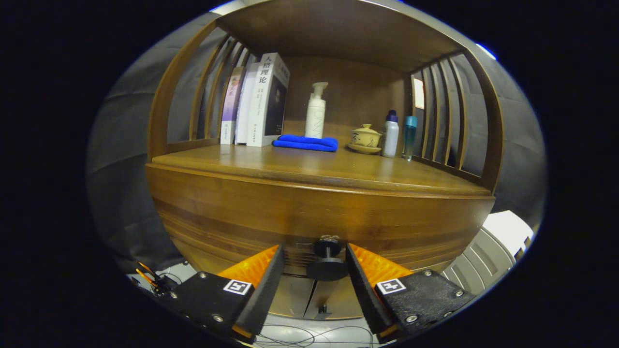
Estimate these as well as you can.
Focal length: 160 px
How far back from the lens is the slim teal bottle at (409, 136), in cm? 35.6 cm from the camera.
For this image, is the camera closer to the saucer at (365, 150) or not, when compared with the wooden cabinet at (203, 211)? No
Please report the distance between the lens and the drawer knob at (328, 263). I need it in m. Approximately 0.111 m.
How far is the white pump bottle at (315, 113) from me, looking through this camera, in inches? That's 13.3 in.
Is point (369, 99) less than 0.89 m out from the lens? Yes
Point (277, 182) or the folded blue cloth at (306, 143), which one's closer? point (277, 182)
